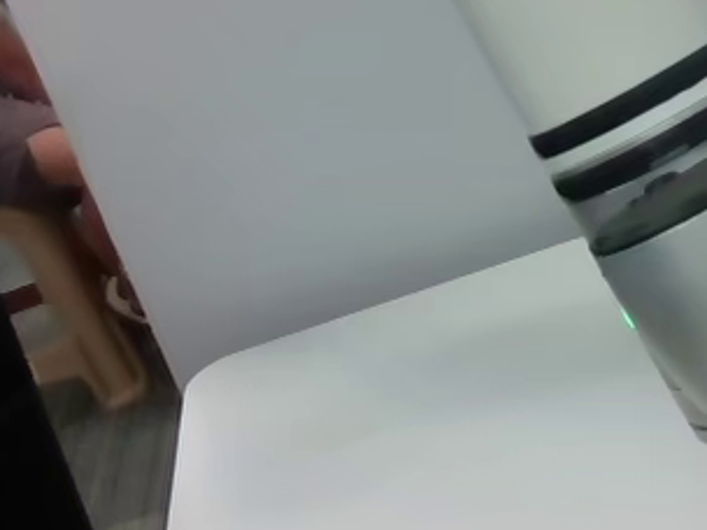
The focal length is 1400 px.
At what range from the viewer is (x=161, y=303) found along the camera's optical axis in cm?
82.7

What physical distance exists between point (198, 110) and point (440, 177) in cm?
13.9

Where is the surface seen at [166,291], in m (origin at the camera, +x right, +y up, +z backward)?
(-0.107, -0.015, -0.823)

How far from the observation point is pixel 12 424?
0.820m

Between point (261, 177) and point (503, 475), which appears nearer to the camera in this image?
point (503, 475)

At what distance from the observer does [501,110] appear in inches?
30.49

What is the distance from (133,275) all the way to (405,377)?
7.79 inches

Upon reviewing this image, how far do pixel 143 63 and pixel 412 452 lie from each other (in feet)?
0.883

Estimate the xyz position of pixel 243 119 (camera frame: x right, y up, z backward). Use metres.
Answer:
(-0.060, 0.080, -0.777)

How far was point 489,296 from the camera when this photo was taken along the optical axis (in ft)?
2.456

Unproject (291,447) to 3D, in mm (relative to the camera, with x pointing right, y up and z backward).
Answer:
(-29, -87, -680)

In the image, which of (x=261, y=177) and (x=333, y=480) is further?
(x=261, y=177)

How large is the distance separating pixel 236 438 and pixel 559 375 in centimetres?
16.7

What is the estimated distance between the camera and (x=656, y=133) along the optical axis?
304mm

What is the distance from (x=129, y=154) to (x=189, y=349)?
125 mm

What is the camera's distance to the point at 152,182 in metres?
0.794

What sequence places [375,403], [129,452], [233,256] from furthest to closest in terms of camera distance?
[129,452] → [233,256] → [375,403]

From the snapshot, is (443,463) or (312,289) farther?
(312,289)

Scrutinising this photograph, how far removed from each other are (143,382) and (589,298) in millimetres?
1938

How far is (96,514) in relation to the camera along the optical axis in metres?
2.279

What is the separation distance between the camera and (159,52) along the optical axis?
2.499ft

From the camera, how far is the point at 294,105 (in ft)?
2.537

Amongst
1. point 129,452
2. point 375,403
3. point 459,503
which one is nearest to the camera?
point 459,503
